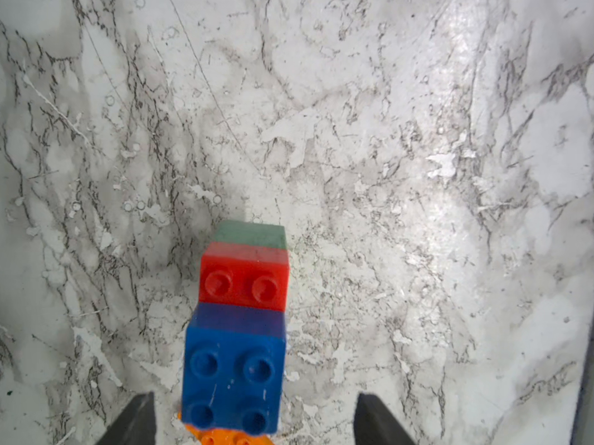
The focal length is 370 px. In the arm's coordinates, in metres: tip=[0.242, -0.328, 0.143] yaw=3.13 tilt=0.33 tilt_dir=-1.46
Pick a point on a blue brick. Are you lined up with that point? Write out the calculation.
Blue brick: pixel (234, 341)
Where the gripper would land: (251, 366)
Gap right in the image ~ -0.005 m
Gap up in the image ~ 0.006 m
Image right, in the arm's axes = (cos(yaw), sin(yaw)) = (cos(3.13), sin(3.13)) = (-1.000, 0.012)
Image up, in the arm's axes = (-sin(yaw), cos(yaw)) = (-0.012, -1.000)
Move = gap right * image right + gap up * image up = -0.005 * (-1.000, 0.012) + 0.006 * (-0.012, -1.000) = (0.005, -0.006) m
New position = tip + move = (0.242, -0.328) + (0.005, -0.006) = (0.247, -0.334) m
Distance to move = sqrt(0.005**2 + (-0.006)**2) = 0.008 m
Lined up (within 0.02 m)? 0.008 < 0.02, so yes
